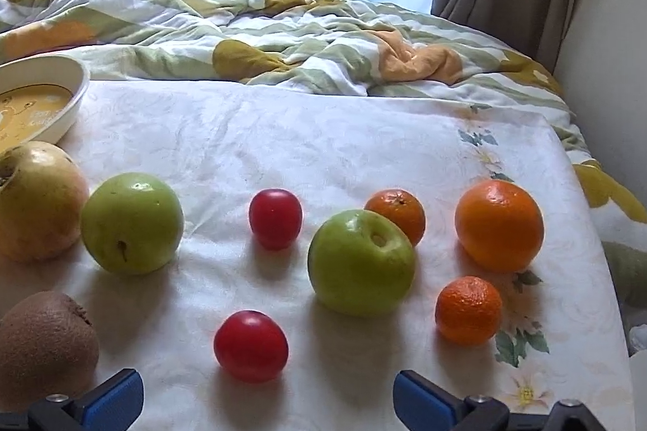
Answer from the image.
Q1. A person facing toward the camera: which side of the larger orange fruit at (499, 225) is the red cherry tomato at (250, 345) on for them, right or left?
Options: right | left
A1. right

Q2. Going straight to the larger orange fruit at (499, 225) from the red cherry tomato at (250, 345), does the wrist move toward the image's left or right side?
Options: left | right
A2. right

